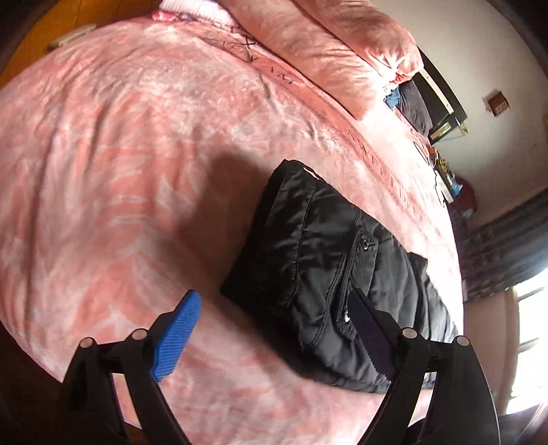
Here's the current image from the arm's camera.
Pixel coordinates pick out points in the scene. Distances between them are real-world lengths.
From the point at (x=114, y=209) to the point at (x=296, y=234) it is 0.164 meters.
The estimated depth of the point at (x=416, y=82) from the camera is 1.076 meters.
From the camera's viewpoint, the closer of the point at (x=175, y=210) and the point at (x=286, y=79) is the point at (x=175, y=210).
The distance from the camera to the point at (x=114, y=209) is 0.147 meters.
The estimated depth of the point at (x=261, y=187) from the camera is 0.240 meters.
